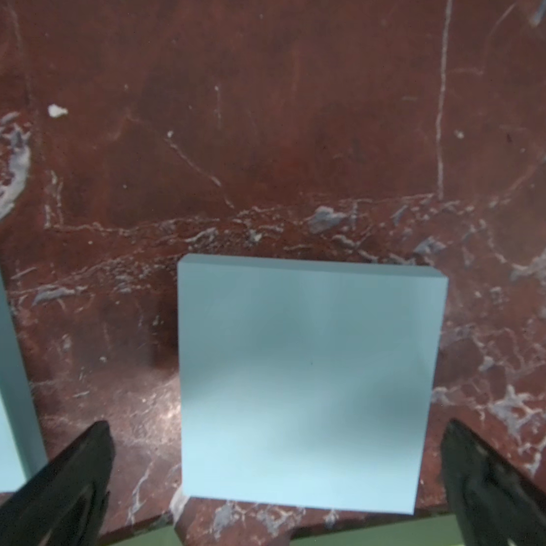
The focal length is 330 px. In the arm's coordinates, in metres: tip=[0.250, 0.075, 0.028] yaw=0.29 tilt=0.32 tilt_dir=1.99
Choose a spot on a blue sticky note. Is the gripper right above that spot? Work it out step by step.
Blue sticky note: at (309, 376)
Spot straight below the gripper: (278, 417)
Offset right in the picture ≈ 0.009 m
Offset up in the picture ≈ 0.014 m
Picture right, in the arm's axes = (cos(yaw), sin(yaw)) = (cos(0.29), sin(0.29)) = (0.958, 0.286)
Picture up, in the arm's axes = (-sin(yaw), cos(yaw)) = (-0.286, 0.958)
Move = offset right * picture right + offset up * picture up = 0.009 * (0.958, 0.286) + 0.014 * (-0.286, 0.958) = (0.005, 0.016) m
Target = tip + move = (0.250, 0.075) + (0.005, 0.016) = (0.255, 0.091) m
Length of the move = sqrt(0.005^2 + 0.016^2) = 0.017 m
Lined up (within 0.02 m)? 0.017 < 0.02, so yes
